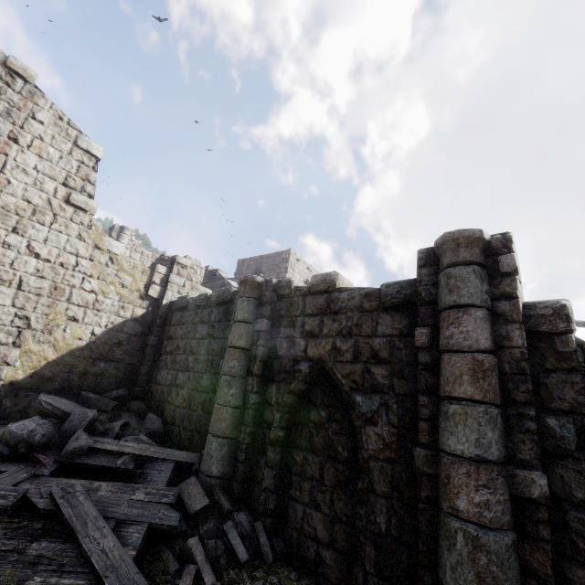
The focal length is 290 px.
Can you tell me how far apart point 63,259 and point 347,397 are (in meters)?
8.85

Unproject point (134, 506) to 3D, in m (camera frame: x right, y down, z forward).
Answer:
(-2.61, 3.55, 4.84)

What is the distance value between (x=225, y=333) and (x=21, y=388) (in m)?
5.37

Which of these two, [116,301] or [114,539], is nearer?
[114,539]

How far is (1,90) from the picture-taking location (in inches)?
311

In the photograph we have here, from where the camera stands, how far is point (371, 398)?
4836mm

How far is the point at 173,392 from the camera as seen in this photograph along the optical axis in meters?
8.48

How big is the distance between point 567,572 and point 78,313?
1102 centimetres

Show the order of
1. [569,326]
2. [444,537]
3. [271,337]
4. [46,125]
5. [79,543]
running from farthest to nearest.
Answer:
[46,125]
[271,337]
[79,543]
[569,326]
[444,537]

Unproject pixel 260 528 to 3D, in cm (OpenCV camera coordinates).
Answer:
(-56, 417, 516)

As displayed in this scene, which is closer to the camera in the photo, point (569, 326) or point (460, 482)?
point (460, 482)

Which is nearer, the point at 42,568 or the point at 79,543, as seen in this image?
the point at 42,568

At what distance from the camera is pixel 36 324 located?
310 inches

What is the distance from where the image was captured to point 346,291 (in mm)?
5883

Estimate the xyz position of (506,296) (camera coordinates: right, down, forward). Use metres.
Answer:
(2.88, 0.06, 3.93)

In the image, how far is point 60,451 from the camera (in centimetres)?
582

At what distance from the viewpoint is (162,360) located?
9461 mm

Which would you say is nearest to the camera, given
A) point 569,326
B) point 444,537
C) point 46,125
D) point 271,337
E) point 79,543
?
point 444,537

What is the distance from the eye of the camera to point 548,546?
2.98 metres

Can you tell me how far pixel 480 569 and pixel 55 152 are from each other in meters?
12.7

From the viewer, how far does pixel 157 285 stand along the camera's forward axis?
10.5 m

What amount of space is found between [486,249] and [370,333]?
221 cm

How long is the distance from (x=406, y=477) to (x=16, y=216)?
10822mm
